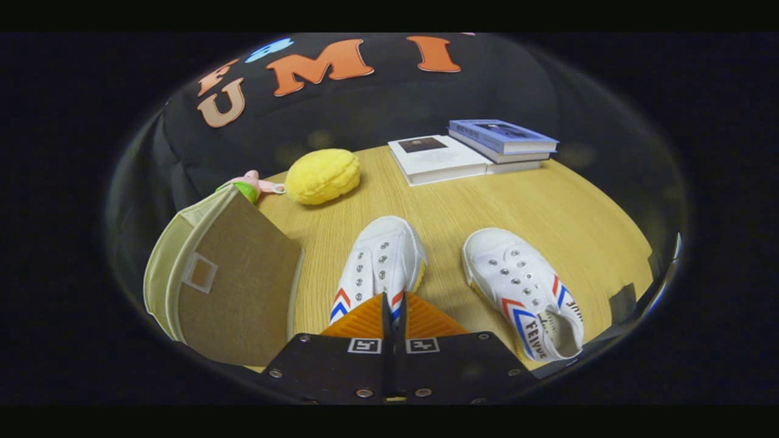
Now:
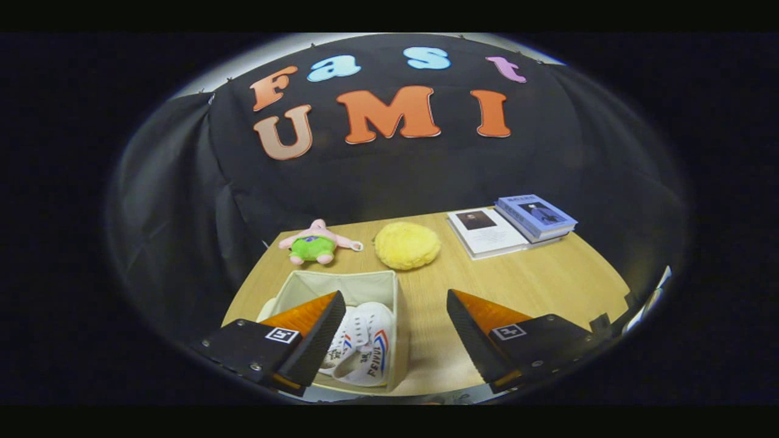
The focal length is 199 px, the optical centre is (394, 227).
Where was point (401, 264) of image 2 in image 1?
[302, 195]
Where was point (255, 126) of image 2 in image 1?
[199, 107]
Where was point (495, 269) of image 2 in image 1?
[440, 196]
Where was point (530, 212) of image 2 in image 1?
[489, 129]
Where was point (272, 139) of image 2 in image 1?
[212, 112]
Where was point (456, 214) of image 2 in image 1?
[399, 142]
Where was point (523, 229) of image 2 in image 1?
[481, 147]
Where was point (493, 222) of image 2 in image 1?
[443, 145]
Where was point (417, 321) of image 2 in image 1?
[315, 270]
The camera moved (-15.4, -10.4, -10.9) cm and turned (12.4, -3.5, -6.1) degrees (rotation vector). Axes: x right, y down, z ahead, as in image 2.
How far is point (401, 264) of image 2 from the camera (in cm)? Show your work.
In image 1: (302, 195)
Lens distortion: too large to triangulate
Depth ≈ 45.6 cm
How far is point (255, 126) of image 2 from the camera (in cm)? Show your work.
In image 1: (199, 107)
Lens distortion: too large to triangulate
Depth ≈ 59.7 cm
